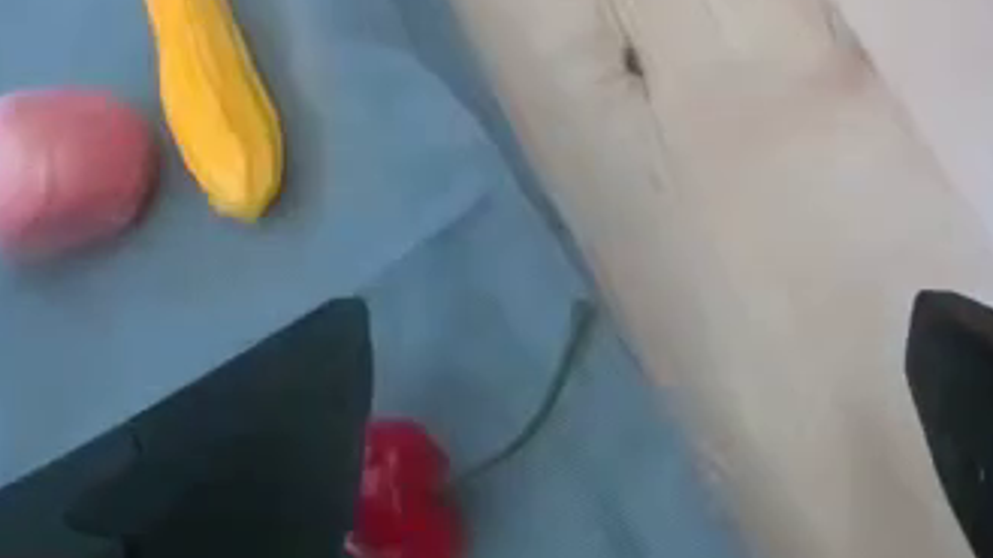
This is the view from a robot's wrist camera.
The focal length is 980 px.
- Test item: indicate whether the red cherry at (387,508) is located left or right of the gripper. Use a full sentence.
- In the photo, the red cherry at (387,508) is found to the left of the gripper.
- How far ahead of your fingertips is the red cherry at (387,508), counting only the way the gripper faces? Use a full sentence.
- The forward offset of the red cherry at (387,508) from the gripper's fingertips along the gripper's axis is 11 mm.
